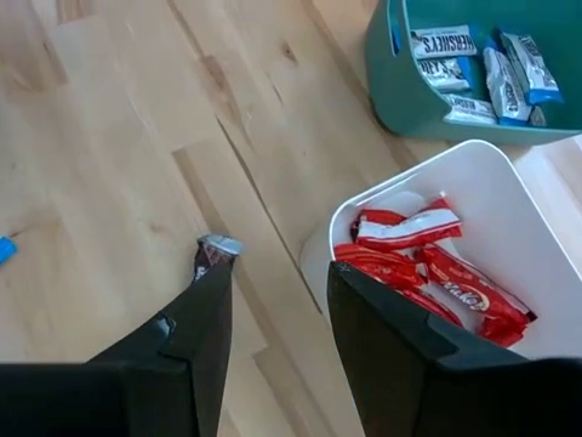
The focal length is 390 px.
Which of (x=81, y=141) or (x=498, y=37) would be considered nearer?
(x=81, y=141)

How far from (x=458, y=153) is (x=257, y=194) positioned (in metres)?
0.14

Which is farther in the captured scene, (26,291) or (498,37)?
(498,37)

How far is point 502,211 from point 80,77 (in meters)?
0.31

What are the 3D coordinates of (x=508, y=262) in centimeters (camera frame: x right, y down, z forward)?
(15.2, 3.1, 29.3)

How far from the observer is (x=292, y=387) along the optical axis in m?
0.27

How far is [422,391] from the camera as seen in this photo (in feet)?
0.21

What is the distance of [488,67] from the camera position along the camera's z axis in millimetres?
366

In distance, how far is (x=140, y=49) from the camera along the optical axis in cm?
29.5

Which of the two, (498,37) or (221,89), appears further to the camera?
(498,37)

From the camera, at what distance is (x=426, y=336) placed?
6.8 cm

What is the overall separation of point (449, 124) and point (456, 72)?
0.09 meters

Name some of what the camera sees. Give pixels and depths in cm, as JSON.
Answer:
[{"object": "dark brown bar", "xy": [218, 249], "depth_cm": 26.9}, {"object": "white bin", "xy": [546, 256], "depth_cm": 26.8}]

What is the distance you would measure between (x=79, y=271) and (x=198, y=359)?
224 millimetres

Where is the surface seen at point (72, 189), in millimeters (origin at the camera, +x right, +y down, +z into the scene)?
(-150, -20, 257)

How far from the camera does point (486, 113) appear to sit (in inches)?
13.77

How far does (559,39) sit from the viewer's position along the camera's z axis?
0.38 meters

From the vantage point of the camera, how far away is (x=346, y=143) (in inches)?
12.88
